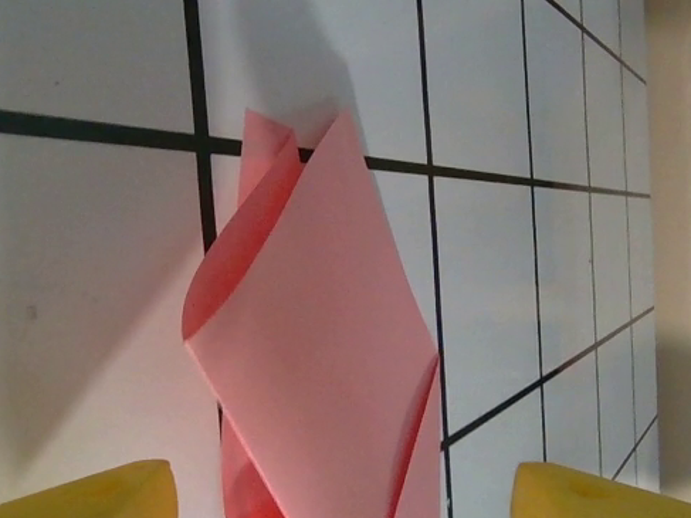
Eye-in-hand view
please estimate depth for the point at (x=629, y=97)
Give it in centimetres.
45.7 centimetres
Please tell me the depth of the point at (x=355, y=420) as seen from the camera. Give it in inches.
6.3 inches
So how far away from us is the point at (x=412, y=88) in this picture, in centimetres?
19.5 centimetres
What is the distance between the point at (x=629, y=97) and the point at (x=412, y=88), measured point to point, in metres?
0.339 metres
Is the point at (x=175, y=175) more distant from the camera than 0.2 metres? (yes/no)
no
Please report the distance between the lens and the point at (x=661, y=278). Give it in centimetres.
55.8 centimetres
